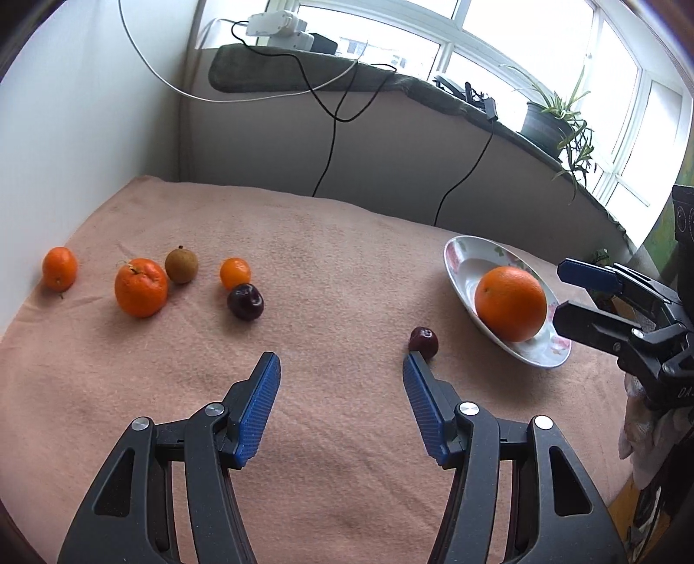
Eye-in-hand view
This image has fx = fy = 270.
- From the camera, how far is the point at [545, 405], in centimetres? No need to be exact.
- 17 cm.
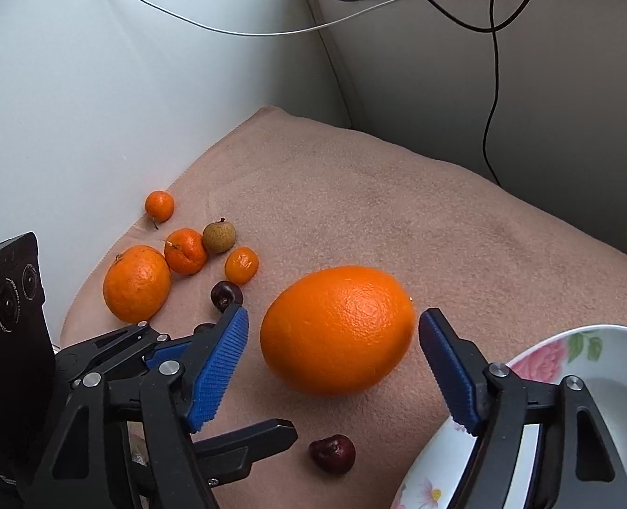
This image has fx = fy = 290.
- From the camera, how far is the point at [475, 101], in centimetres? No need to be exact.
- 25 cm.
